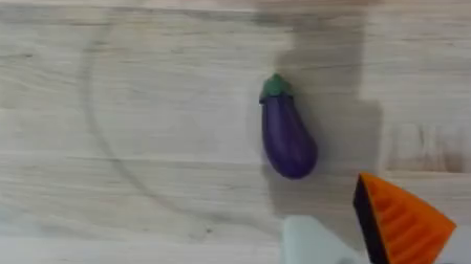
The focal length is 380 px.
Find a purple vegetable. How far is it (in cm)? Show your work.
Pixel: (290, 144)
Endpoints: (263, 87), (303, 176)
Span in the image = √((303 - 263)² + (176 - 87)²) = 98 px
Real span ≈ 8.7 cm
Depth = focal length · real span / span in the image = 380 · 8.7 / 98 = 33.7 cm
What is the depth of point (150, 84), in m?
0.363
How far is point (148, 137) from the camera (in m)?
0.375
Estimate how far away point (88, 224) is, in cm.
39.7
